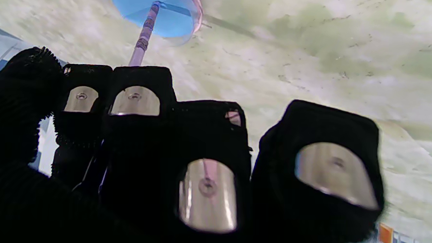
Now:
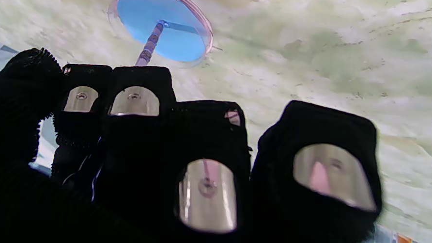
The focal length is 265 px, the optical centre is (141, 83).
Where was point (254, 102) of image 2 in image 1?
[242, 85]
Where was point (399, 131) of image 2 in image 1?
[383, 114]
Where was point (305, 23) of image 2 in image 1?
out of view
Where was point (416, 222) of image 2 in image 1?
[398, 211]
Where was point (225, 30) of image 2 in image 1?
[215, 5]
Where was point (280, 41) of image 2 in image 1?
[269, 16]
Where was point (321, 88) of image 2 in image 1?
[308, 67]
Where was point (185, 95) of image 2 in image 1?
[175, 79]
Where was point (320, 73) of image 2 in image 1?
[308, 52]
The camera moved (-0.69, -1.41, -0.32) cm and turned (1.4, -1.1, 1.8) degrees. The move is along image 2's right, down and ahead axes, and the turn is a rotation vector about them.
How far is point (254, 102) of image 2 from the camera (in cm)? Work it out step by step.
In image 1: (242, 85)
Lens distortion: small
Corrected for the turn = (242, 85) rotated by (-1.4, 1.1, -1.8) degrees = (248, 88)
Shift in y = 88 - 102 = -14 px
Pixels from centre = 88 - 83 = 5 px
Depth = (focal length × move down - pixels from centre × move ahead) / shift = (265 × (-1.41) - 5 × (-0.32)) / (-14) = (-373.65 - (-1.6)) / (-14) = -372.05 / (-14) = 26.6 cm
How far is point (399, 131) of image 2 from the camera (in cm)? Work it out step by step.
In image 1: (383, 114)
Lens distortion: small
Corrected for the turn = (383, 114) rotated by (-1.4, 1.1, -1.8) degrees = (394, 113)
Shift in y = 113 - 131 = -18 px
Pixels from centre = 113 - 83 = 30 px
Depth = (focal length × move down - pixels from centre × move ahead) / shift = (265 × (-1.41) - 30 × (-0.32)) / (-18) = (-373.65 - (-9.6)) / (-18) = -364.05 / (-18) = 20.2 cm
